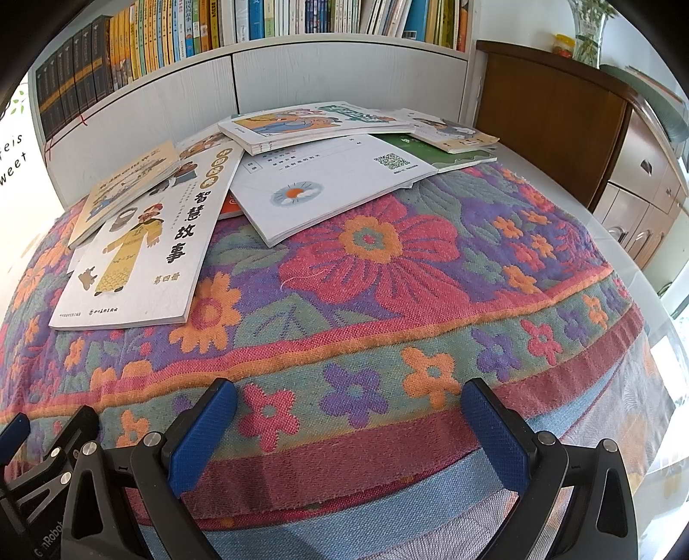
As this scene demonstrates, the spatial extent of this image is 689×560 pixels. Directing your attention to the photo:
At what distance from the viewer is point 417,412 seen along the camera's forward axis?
101 millimetres

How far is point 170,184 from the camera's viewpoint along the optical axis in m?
0.208

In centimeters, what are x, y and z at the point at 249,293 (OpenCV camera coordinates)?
(-5.3, -0.7, 13.7)

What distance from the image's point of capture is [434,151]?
0.871 feet

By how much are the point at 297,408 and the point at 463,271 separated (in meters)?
0.121

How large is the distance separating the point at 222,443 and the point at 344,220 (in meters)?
0.155

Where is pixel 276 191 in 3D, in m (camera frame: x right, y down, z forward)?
(-0.055, -0.088, 0.187)

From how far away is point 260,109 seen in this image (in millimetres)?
386

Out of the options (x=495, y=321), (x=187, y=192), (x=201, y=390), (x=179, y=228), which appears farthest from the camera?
(x=187, y=192)

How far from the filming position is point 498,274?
0.150m

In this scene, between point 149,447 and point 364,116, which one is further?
point 364,116

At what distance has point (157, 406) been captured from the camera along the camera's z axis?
0.310 feet

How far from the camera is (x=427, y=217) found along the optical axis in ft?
0.602

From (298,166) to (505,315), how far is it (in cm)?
20.1

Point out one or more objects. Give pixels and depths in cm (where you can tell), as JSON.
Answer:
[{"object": "tan picture book", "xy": [125, 181]}, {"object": "brown wooden cabinet", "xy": [555, 125]}, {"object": "sun emblem", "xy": [295, 193], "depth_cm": 18.6}, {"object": "white bookshelf", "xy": [301, 68]}, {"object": "floral cloth", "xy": [387, 258], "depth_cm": 15.5}]

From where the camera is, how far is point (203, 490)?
2.95 inches

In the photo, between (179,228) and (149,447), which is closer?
(149,447)

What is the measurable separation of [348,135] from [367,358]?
0.246m
